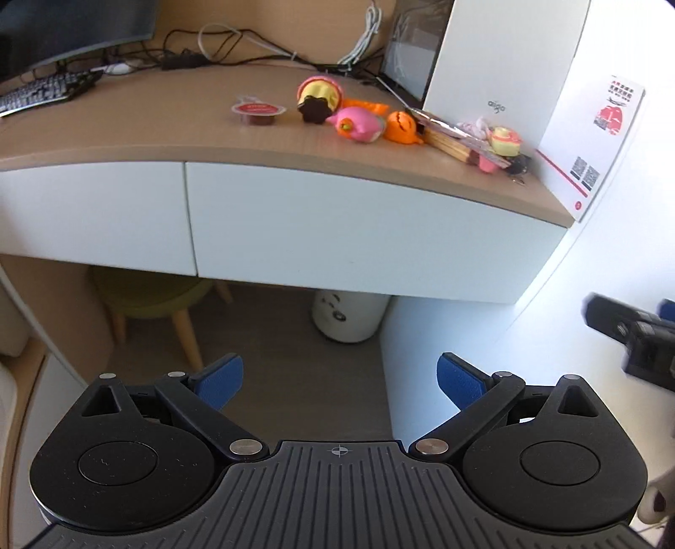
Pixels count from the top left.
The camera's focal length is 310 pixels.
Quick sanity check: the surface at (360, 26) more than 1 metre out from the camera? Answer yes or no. no
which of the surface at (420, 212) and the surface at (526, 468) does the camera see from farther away the surface at (420, 212)
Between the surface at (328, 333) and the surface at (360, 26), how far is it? 0.942 metres
